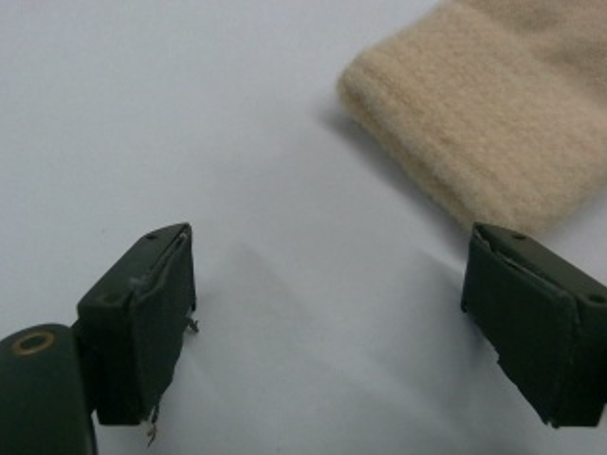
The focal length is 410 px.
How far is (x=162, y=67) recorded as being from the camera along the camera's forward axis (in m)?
0.153

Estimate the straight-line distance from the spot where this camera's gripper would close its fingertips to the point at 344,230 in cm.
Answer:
1.0

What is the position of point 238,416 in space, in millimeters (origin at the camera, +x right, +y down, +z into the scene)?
(-15, 43, 94)

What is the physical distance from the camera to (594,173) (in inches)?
4.30

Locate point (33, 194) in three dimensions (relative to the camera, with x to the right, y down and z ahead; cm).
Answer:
(-8.2, -1.0, 12.3)

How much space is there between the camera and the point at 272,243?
11.7 cm

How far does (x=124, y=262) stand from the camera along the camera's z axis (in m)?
0.074

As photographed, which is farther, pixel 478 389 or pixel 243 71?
pixel 243 71

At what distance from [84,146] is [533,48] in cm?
14.4

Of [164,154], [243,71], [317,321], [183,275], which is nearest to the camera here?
[183,275]

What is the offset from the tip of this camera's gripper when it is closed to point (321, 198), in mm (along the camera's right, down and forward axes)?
(-1, -15, 12)

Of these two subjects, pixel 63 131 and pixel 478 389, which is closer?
pixel 478 389

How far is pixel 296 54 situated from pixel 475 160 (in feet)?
0.275

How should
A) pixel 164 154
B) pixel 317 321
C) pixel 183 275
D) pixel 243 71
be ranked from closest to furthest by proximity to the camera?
pixel 183 275
pixel 317 321
pixel 164 154
pixel 243 71

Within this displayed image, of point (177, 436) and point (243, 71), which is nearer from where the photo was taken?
point (177, 436)

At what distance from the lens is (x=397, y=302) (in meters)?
0.109

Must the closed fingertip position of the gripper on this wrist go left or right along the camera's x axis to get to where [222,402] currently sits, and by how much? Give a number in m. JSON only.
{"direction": "left", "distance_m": 0.025}

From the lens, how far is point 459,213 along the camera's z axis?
4.42 inches

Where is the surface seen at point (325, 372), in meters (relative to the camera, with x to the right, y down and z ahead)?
(0.005, 0.035, 0.100)

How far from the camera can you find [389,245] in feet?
0.386

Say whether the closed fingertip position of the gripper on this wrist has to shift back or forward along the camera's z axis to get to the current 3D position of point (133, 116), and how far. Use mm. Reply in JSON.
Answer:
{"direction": "forward", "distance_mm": 27}

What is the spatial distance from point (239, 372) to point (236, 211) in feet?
0.151

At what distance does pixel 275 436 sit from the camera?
92 millimetres

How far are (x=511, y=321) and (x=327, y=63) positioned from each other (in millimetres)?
116

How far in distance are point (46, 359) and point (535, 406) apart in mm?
78

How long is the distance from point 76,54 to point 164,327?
133 millimetres

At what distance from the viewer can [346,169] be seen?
131 millimetres
